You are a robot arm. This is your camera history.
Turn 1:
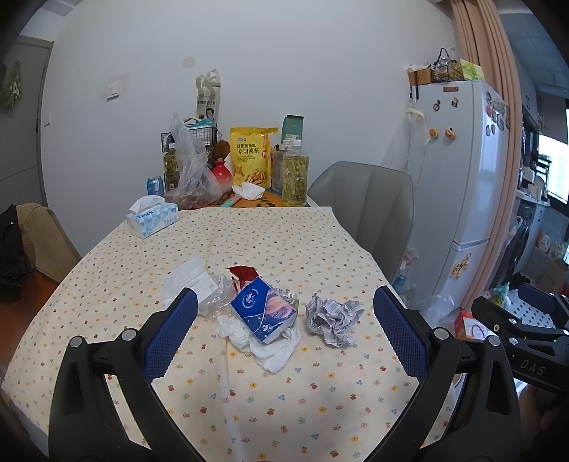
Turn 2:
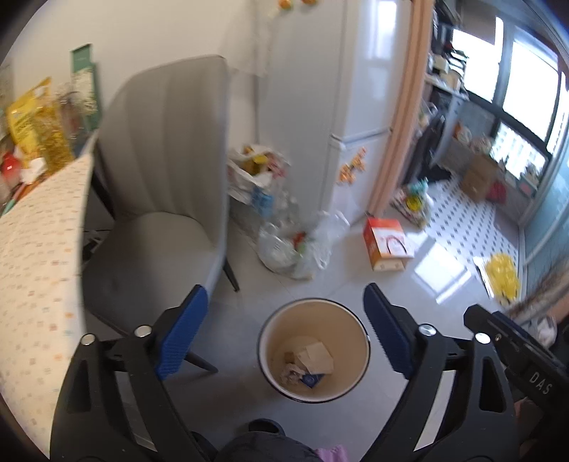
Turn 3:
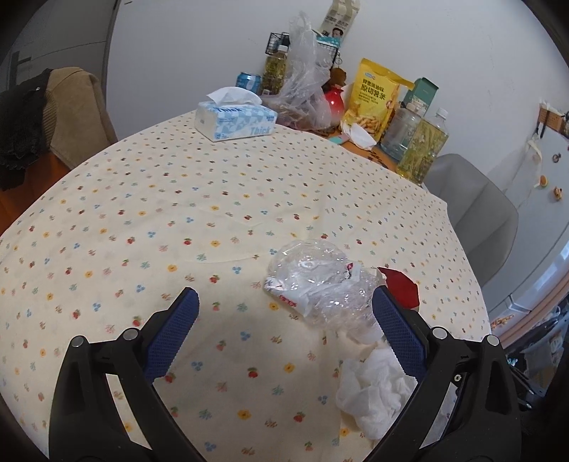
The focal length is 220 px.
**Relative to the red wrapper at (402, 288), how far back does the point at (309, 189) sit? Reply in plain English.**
The camera's distance to the point at (309, 189) is greater than its distance to the red wrapper at (402, 288) by 5.9 in.

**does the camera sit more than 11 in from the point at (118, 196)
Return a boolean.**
False

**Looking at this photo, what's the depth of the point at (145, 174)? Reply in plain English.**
Along the camera's viewing axis, the point at (145, 174) is 9.3 in out.

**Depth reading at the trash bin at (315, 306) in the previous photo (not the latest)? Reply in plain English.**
Seen from the camera, the trash bin at (315, 306) in the previous photo (not the latest) lies at a depth of 19.1 in.

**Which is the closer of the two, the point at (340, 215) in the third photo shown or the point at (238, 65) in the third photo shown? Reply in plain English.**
In the depth comparison of the point at (340, 215) in the third photo shown and the point at (238, 65) in the third photo shown, the closer one is the point at (340, 215) in the third photo shown.

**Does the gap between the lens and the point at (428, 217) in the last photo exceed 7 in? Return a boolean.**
True

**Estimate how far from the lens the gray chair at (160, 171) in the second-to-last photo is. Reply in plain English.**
The gray chair at (160, 171) in the second-to-last photo sits 21.9 in from the camera.

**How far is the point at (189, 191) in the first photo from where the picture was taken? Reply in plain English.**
The estimated depth of the point at (189, 191) in the first photo from the camera is 27.7 in.

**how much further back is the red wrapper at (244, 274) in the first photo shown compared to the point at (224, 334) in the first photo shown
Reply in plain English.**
From the camera, the red wrapper at (244, 274) in the first photo shown is more distant than the point at (224, 334) in the first photo shown by 3.3 in.

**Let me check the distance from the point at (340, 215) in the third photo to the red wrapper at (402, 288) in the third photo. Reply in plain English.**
As the crow flies, the point at (340, 215) in the third photo to the red wrapper at (402, 288) in the third photo is 5.7 in.

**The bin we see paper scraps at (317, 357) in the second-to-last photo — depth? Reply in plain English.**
In camera coordinates, the bin we see paper scraps at (317, 357) in the second-to-last photo has a depth of 22.4 in.

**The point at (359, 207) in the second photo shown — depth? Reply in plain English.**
The image puts the point at (359, 207) in the second photo shown at a depth of 45.3 in.

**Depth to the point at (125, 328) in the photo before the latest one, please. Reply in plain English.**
Along the camera's viewing axis, the point at (125, 328) in the photo before the latest one is 14.3 in out.

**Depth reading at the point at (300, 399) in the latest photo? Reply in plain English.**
The distance between the lens and the point at (300, 399) in the latest photo is 4.5 in.

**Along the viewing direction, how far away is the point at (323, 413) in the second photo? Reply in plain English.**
The distance from the camera to the point at (323, 413) in the second photo is 22.5 in.

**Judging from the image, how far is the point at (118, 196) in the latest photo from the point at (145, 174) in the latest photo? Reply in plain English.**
The point at (118, 196) in the latest photo and the point at (145, 174) in the latest photo sit about 2.1 in from each other.

